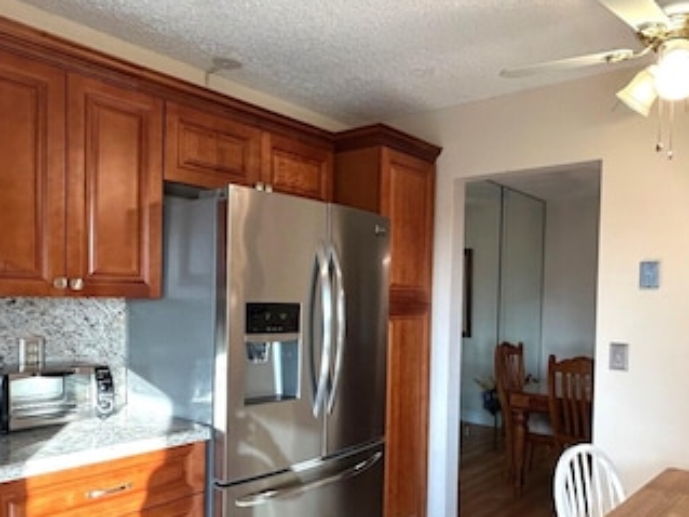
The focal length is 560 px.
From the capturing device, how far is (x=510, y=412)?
4035 mm

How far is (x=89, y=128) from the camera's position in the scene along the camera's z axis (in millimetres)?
2205

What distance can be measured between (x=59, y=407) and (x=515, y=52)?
234cm

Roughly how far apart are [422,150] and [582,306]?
9.46 ft

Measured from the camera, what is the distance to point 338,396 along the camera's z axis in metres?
2.45

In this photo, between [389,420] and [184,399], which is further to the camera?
[389,420]

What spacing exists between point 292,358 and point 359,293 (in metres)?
0.46

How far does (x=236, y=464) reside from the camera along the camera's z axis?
2.09 metres

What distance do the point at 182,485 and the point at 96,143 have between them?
129 cm

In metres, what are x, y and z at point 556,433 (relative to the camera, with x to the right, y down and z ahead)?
(1.50, 1.24, 3.66)

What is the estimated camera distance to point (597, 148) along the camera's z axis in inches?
104

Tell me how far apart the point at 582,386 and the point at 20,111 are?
3.36 meters

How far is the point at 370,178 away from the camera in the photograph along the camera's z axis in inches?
117

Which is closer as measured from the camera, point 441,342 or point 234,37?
point 234,37

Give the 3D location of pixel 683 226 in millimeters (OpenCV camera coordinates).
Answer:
(1496, -136, 2316)

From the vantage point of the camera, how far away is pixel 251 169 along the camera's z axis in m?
2.69

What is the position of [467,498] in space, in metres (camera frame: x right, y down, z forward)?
(0.90, 1.73, 3.76)

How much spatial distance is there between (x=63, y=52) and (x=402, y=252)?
169cm

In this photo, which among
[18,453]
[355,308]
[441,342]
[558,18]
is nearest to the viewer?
[18,453]

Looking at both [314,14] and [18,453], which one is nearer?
[18,453]

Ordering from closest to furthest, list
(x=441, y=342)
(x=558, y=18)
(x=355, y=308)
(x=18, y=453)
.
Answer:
(x=18, y=453)
(x=558, y=18)
(x=355, y=308)
(x=441, y=342)

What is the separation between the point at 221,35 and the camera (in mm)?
2516

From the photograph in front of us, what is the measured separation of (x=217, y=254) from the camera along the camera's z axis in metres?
2.14
